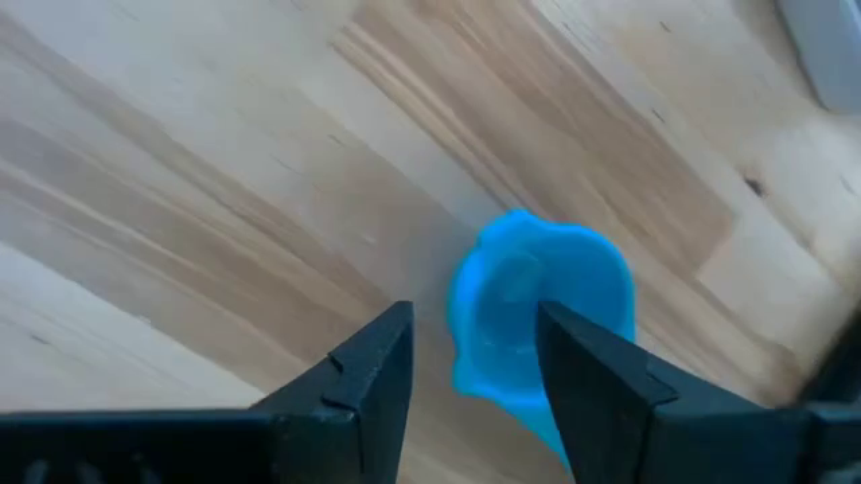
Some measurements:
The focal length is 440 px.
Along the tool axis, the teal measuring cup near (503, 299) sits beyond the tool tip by 42 millimetres.
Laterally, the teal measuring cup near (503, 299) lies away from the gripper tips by 12 millimetres right.
